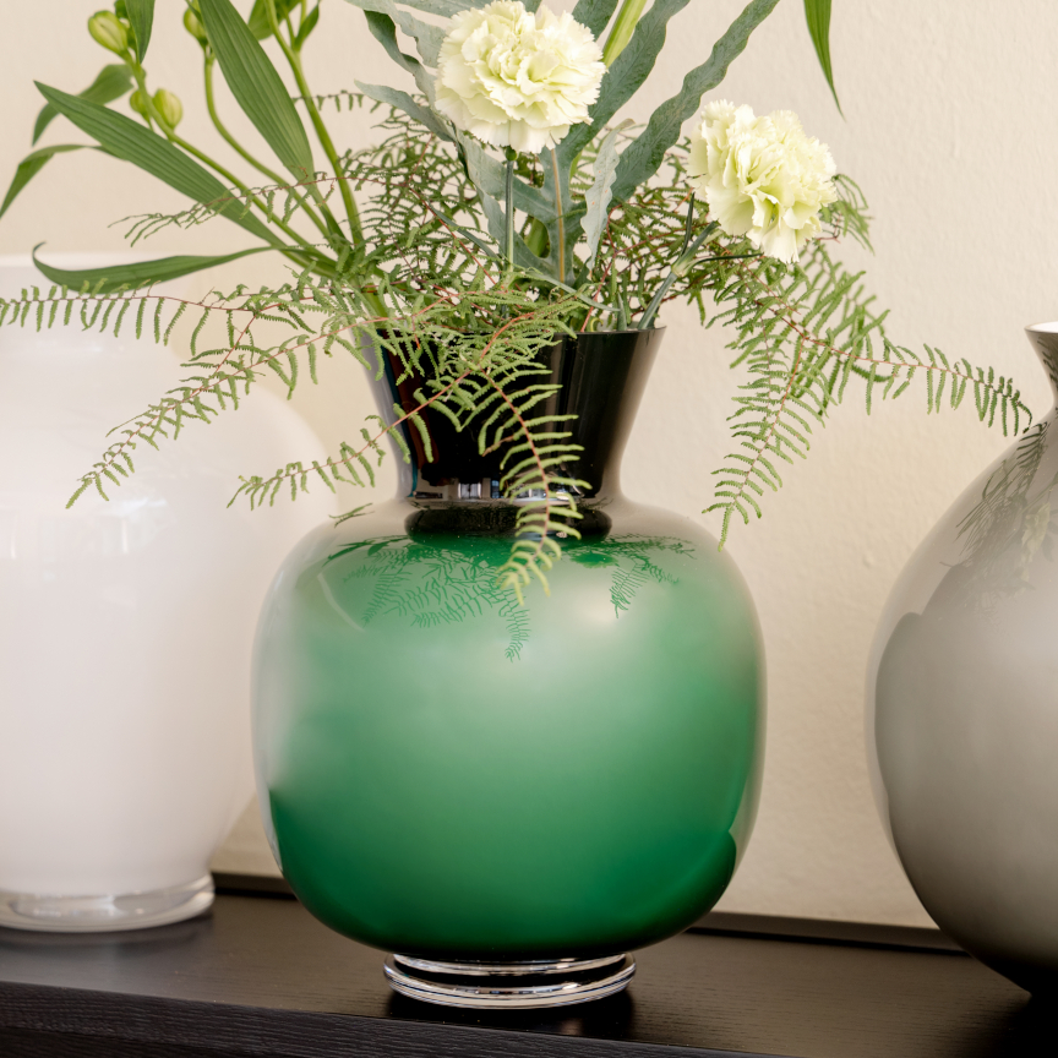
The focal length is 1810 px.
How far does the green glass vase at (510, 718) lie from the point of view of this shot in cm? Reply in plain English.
Seen from the camera, the green glass vase at (510, 718) lies at a depth of 67.8 centimetres.
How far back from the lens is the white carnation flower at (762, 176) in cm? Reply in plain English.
The white carnation flower at (762, 176) sits 67.4 centimetres from the camera.
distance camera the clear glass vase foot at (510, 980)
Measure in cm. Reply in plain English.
The estimated depth of the clear glass vase foot at (510, 980) from the camera is 72.5 centimetres.
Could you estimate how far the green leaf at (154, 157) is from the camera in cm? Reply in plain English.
The distance between the lens and the green leaf at (154, 157) is 77.6 centimetres.
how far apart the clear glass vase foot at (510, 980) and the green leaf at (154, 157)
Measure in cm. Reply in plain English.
A string stretched from the clear glass vase foot at (510, 980) to the green leaf at (154, 157) would measure 37.7 centimetres.
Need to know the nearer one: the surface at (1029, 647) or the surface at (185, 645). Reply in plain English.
Between the surface at (185, 645) and the surface at (1029, 647), the nearer to the camera turns out to be the surface at (1029, 647).
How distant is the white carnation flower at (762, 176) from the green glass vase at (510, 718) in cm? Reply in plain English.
Between the green glass vase at (510, 718) and the white carnation flower at (762, 176), the distance is 22.3 centimetres.
